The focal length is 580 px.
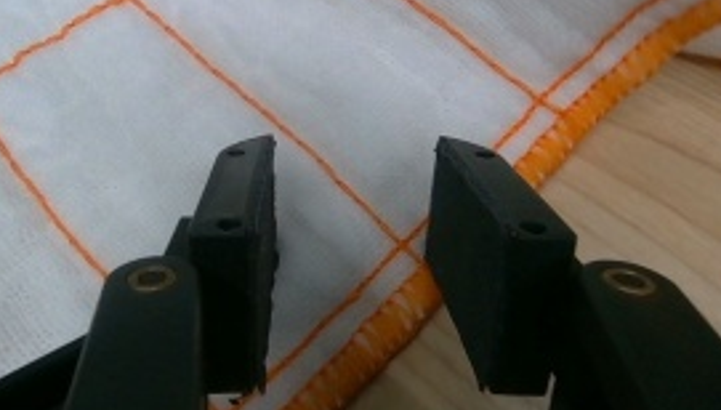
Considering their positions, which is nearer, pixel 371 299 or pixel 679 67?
pixel 371 299

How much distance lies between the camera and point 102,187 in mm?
116

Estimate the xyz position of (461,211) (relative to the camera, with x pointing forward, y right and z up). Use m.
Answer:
(0.084, 0.014, -0.001)

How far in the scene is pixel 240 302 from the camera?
0.072 metres

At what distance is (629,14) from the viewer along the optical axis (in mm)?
133

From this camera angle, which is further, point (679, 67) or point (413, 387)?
point (679, 67)

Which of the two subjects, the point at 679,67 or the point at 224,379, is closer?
the point at 224,379

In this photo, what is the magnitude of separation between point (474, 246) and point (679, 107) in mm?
82

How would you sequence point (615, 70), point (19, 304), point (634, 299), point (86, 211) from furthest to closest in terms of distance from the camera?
point (615, 70), point (86, 211), point (19, 304), point (634, 299)

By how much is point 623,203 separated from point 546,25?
44mm

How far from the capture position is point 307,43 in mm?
122

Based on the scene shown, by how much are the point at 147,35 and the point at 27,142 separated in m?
0.037

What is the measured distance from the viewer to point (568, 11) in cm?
13.4

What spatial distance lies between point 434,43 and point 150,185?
67 millimetres

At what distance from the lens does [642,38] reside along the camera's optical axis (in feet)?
0.442

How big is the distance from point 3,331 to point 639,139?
12.9 centimetres

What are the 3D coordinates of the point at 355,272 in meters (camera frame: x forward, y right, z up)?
(0.111, -0.001, -0.013)

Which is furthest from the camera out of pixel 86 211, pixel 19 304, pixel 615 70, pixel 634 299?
pixel 615 70

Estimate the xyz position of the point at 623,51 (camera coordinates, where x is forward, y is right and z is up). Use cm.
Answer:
(13.5, 5.9, 3.5)

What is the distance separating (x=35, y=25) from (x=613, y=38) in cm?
13.5

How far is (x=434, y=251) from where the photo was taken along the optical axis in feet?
0.309

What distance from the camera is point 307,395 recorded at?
0.102 m

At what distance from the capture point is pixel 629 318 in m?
0.065
